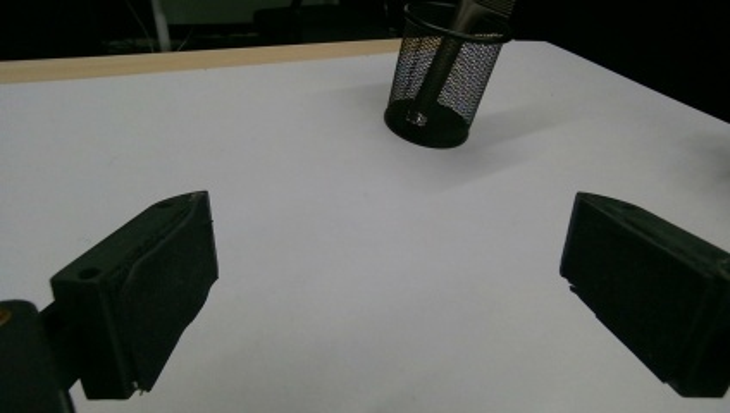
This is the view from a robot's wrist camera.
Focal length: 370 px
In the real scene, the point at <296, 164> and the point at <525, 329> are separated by 189 mm, point to point.
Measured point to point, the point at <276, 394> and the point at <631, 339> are 135 mm apart.
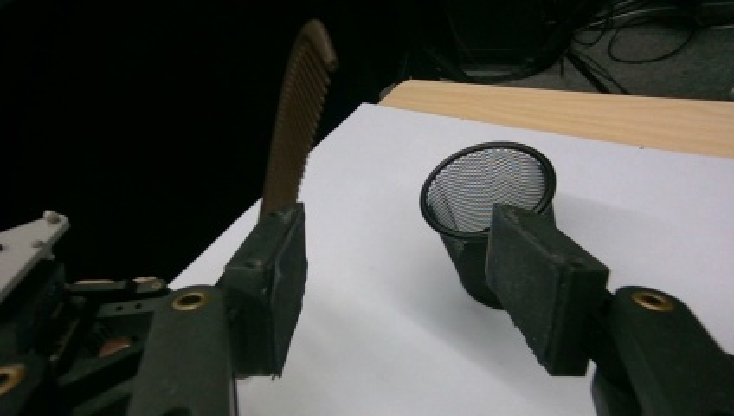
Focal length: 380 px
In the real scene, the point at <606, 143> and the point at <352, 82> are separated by 1262 mm, point to point.
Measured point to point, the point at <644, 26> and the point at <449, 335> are 1732 mm apart.
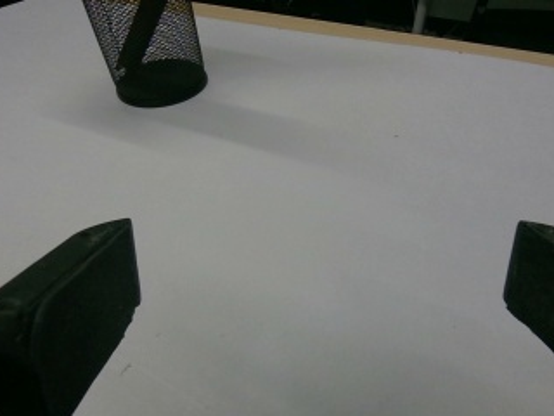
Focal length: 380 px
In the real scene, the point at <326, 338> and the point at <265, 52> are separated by 312 mm, point to point.
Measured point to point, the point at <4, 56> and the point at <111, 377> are 414 mm apart.
